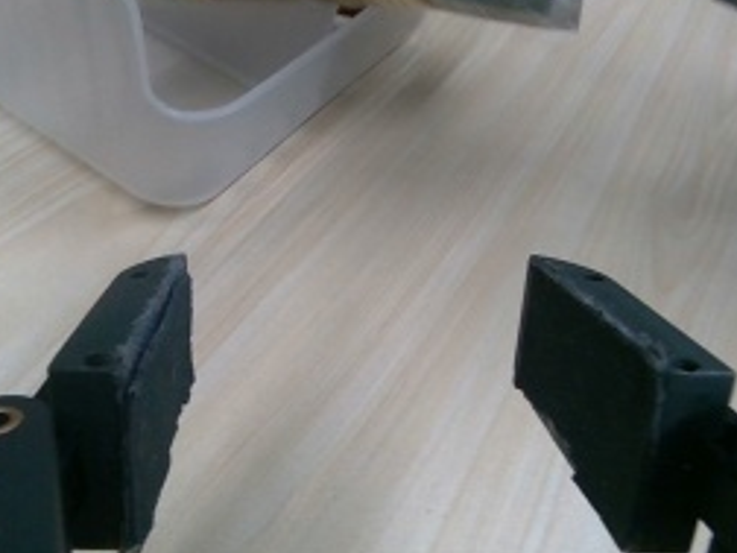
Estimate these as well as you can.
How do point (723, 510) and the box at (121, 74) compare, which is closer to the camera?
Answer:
Of point (723, 510) and the box at (121, 74), nearest the camera position is point (723, 510).
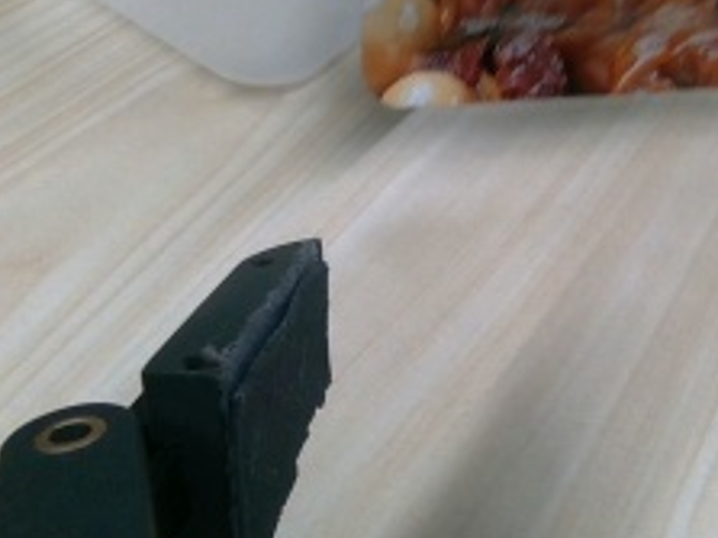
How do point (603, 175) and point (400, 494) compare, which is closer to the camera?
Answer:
Of point (603, 175) and point (400, 494), nearest the camera position is point (400, 494).
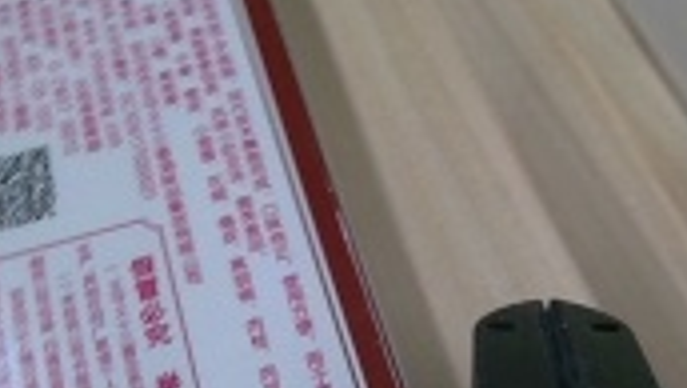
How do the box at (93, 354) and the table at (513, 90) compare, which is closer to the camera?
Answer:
Of the box at (93, 354) and the table at (513, 90), nearest the camera position is the box.
